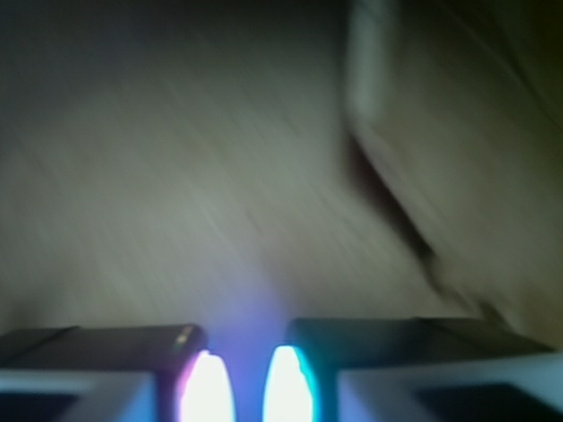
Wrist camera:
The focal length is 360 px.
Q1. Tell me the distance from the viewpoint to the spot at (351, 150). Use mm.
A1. Approx. 81 millimetres.

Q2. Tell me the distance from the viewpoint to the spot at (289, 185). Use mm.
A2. Approx. 77 millimetres.

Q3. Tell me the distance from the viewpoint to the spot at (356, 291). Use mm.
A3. Approx. 75 millimetres.

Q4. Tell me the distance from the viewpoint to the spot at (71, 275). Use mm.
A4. Approx. 65 millimetres.

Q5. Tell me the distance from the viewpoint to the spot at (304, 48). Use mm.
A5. Approx. 84 millimetres.

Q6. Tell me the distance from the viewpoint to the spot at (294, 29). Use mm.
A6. Approx. 84 millimetres.

